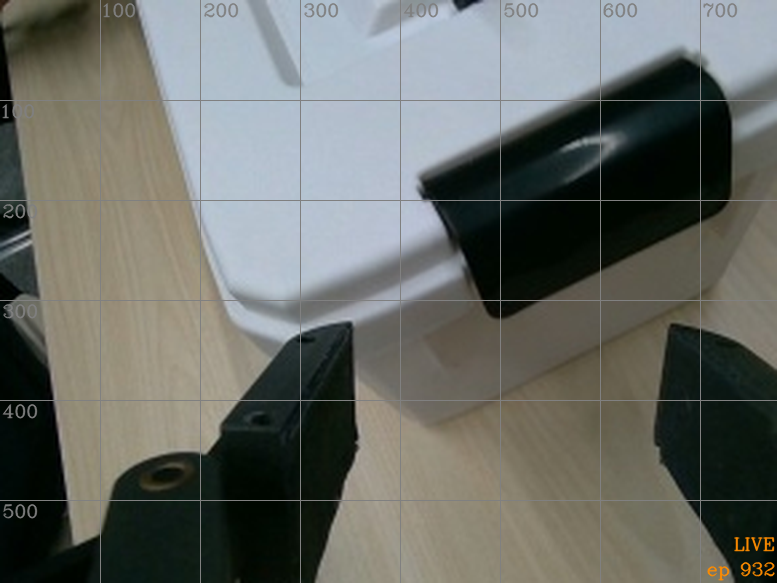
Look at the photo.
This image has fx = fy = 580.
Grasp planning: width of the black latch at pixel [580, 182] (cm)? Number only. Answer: 3.6
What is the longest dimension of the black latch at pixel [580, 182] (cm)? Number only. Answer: 6.7
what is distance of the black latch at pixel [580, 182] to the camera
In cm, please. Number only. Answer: 12.8
